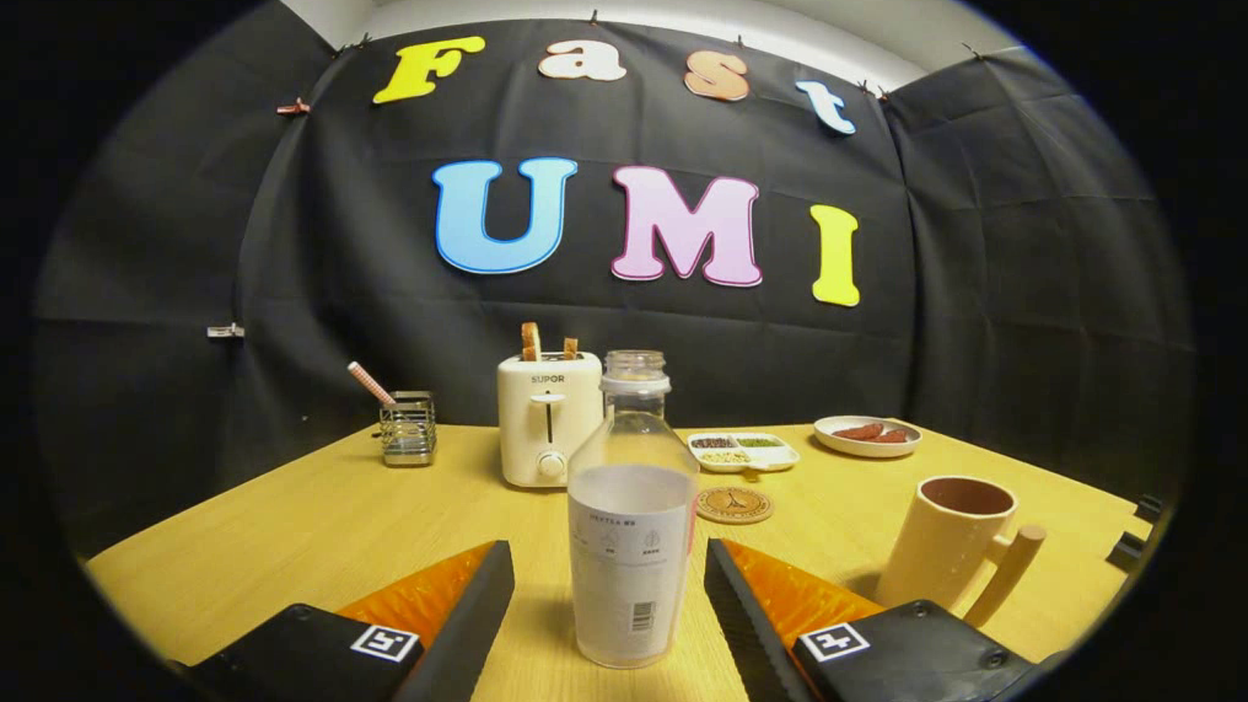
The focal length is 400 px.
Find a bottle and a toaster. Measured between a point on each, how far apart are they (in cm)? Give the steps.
Bottle: pixel (630, 525), depth ~ 15.5 cm
Toaster: pixel (547, 417), depth ~ 42.3 cm
Difference in the image plane ~ 8.5 cm
Depth difference = 42.3 - 15.5 = 26.8 cm
Distance = sqrt(difference in the image plane**2 + depth difference**2) = sqrt(8.5**2 + 26.8**2) = 28.1 cm
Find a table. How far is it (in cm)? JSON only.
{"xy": [313, 525], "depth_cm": 29.9}
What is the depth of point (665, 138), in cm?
75.8
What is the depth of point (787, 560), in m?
0.299
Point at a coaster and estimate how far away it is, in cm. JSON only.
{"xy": [735, 504], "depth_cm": 40.8}
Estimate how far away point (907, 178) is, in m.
0.900
